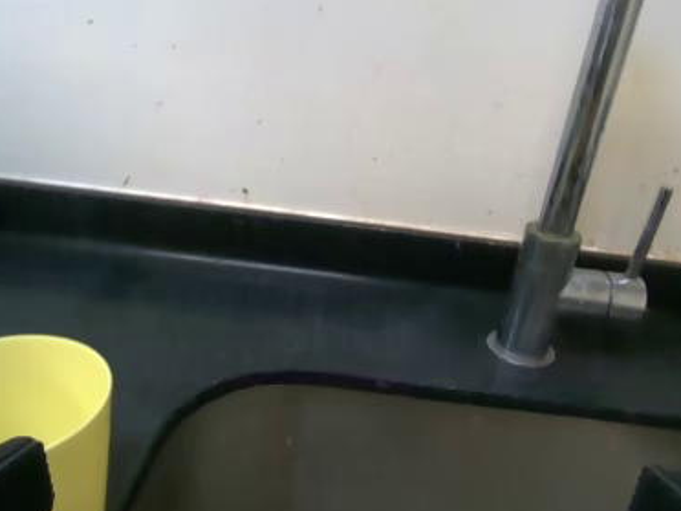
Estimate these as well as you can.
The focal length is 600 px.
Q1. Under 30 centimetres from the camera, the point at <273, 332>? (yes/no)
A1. No.

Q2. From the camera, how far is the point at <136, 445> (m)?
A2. Estimated at 0.323 metres.

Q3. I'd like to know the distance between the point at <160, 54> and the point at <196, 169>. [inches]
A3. I'd say 3.7 inches.

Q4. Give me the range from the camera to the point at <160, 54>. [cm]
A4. About 46.8 centimetres.

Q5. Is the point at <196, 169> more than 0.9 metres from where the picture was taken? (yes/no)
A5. No.

